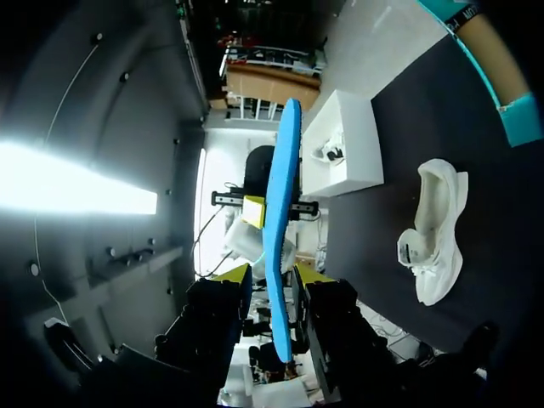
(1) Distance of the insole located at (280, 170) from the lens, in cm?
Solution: Around 11.3 centimeters.
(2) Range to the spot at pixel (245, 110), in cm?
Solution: Around 451.6 centimeters.
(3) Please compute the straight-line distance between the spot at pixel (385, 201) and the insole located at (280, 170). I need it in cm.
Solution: Around 47.2 centimeters.
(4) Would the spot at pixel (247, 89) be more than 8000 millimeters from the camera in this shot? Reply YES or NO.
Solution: NO.
